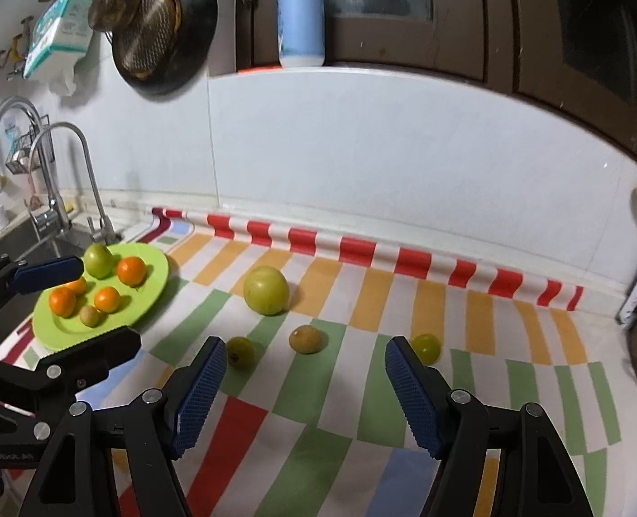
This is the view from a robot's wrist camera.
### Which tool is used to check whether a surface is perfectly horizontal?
A spirit level

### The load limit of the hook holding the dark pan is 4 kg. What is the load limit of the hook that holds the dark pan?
4 kg

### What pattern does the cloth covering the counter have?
The cloth has a checked pattern of coloured and white blocks.

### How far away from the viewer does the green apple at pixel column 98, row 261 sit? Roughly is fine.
30 centimeters

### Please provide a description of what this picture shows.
Black robotic grippers with blue pads extend over a kitchen counter covered by a multicoloured checked cloth, on which there are several loose fruits and a green plate of fruit beside a sink.

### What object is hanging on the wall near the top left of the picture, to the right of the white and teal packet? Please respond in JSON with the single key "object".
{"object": "frying pan"}

